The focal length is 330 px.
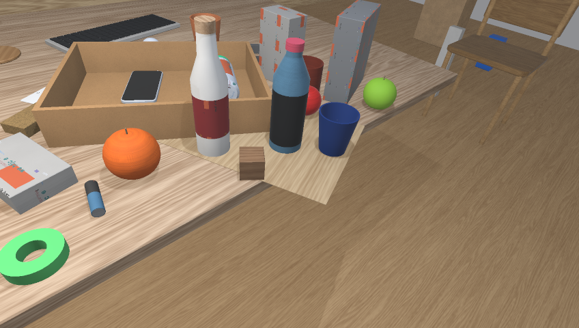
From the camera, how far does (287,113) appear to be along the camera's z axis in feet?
1.866

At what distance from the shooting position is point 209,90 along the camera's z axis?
514mm

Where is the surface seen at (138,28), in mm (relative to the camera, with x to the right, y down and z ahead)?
(-462, -414, 1007)

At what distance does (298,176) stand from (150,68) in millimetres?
506

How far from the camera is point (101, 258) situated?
1.394ft

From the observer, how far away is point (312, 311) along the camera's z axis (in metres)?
1.090

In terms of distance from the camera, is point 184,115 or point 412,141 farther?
point 412,141

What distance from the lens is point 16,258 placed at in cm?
39.7

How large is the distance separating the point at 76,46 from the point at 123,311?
31.01 inches

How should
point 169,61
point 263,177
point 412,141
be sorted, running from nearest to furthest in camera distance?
1. point 263,177
2. point 169,61
3. point 412,141

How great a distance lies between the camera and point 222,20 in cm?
118.9

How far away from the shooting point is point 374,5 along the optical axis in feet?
2.534

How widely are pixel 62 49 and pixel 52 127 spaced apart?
0.435 metres

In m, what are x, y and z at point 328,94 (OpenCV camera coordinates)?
(0.092, -0.166, 0.788)

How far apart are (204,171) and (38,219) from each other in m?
0.240

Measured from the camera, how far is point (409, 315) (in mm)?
1111

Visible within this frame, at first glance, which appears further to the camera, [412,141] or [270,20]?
[412,141]

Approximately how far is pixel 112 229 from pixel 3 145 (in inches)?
9.59

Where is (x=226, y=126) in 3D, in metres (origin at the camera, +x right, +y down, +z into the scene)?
(-0.110, -0.065, 0.576)

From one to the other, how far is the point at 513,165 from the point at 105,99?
6.508 ft

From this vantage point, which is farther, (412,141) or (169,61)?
(412,141)

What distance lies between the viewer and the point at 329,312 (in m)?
1.093

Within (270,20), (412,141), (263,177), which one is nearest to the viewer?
(263,177)
